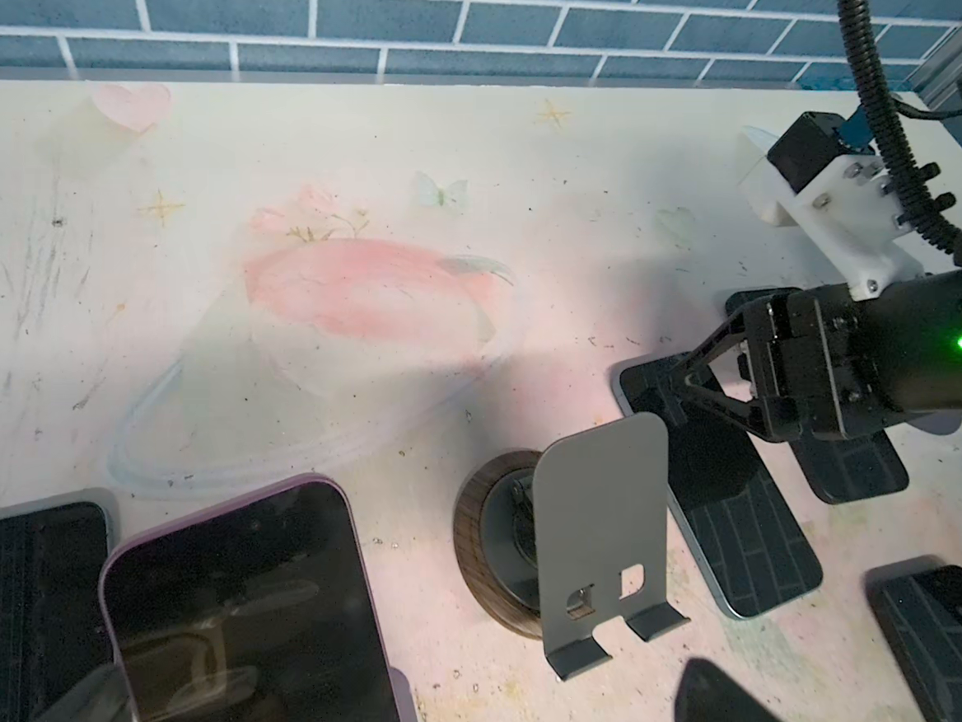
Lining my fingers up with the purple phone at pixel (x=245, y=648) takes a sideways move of 0.043 m left.
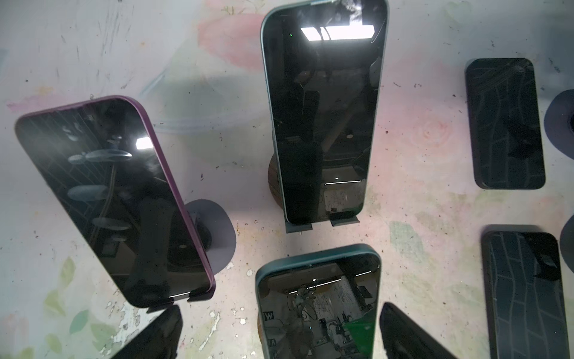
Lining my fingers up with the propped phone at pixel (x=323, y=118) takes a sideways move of 0.032 m right.
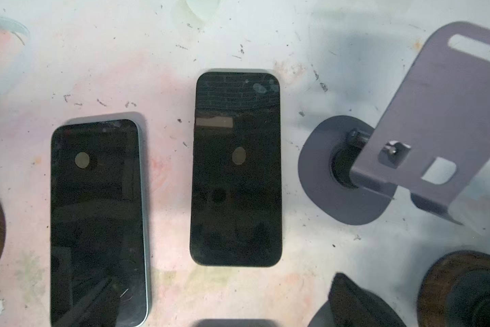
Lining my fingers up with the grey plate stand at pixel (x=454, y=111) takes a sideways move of 0.119 m right.
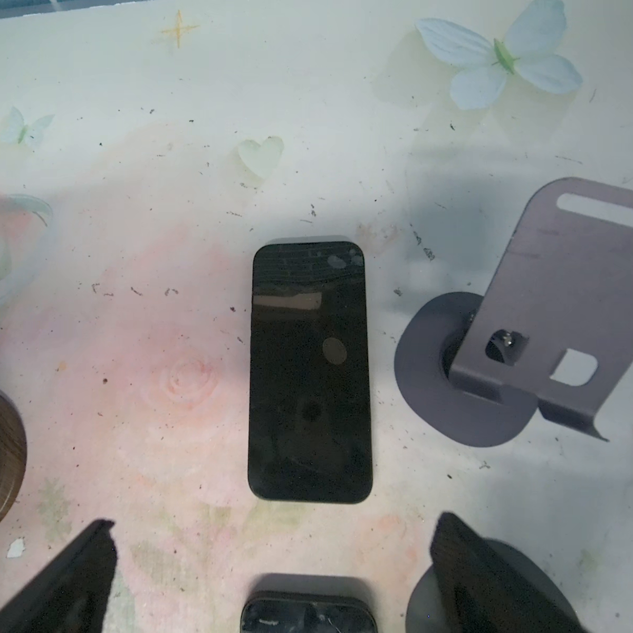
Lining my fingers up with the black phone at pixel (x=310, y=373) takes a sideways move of 0.029 m right.
